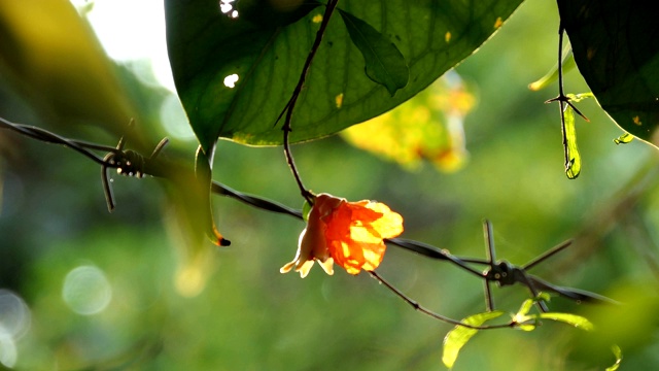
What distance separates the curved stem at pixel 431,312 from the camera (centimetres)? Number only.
43.8
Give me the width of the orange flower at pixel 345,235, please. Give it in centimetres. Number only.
2.8
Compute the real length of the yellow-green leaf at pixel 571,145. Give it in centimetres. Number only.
2.4
